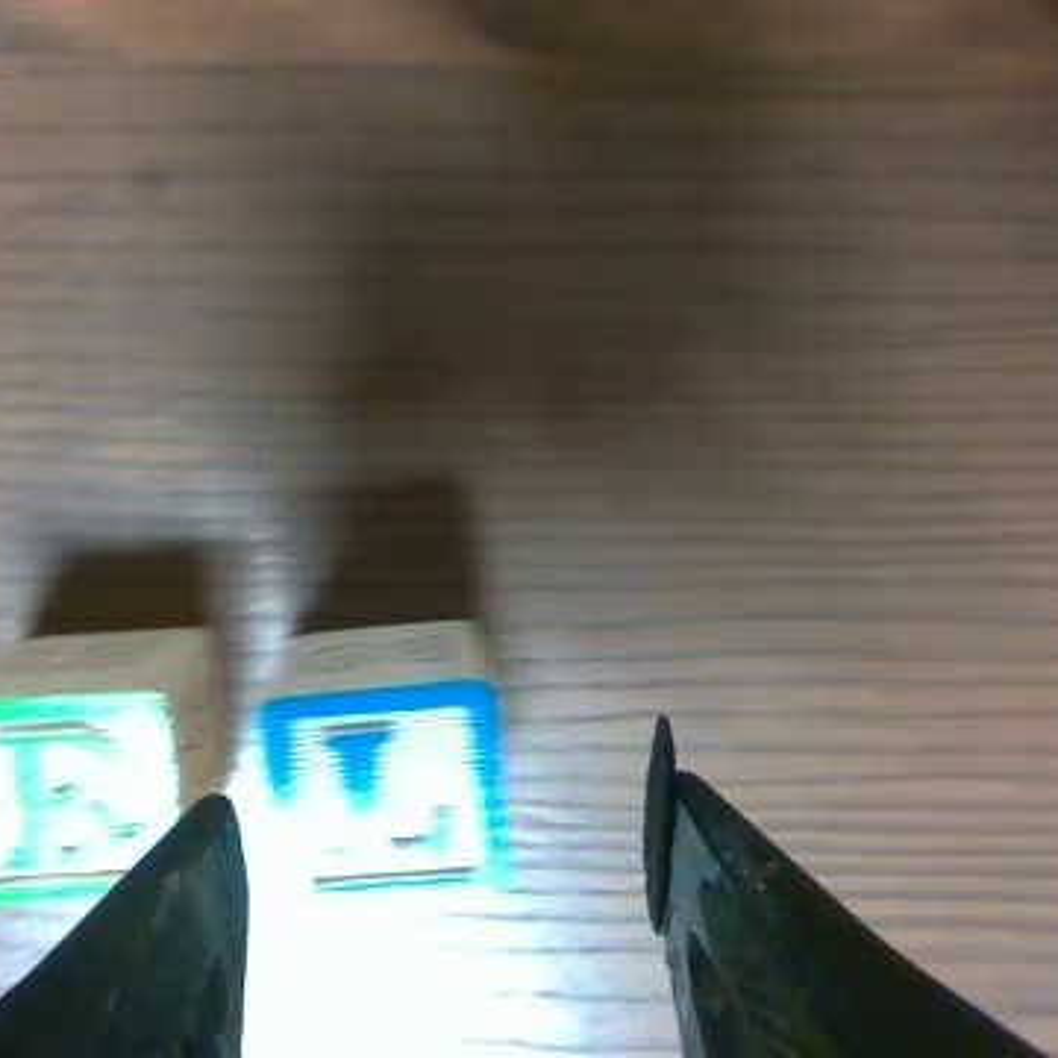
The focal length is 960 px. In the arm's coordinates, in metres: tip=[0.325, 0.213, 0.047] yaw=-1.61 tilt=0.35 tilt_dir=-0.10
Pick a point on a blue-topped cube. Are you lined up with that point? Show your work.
Blue-topped cube: pixel (383, 733)
Going straight down, the gripper lands at: (423, 784)
Offset right in the image ~ -0.005 m
Offset up in the image ~ 0.007 m
Image right, in the arm's axes = (cos(yaw), sin(yaw)) = (cos(-1.61), sin(-1.61)) = (-0.039, -0.999)
Image up, in the arm's axes = (-sin(yaw), cos(yaw)) = (0.999, -0.039)
Move = offset right * image right + offset up * image up = -0.005 * (-0.039, -0.999) + 0.007 * (0.999, -0.039) = (0.007, 0.005) m
New position = tip + move = (0.325, 0.213) + (0.007, 0.005) = (0.332, 0.218) m
Length of the move = sqrt(0.007**2 + 0.005**2) = 0.009 m
Lined up (within 0.02 m)? 0.009 < 0.02, so yes
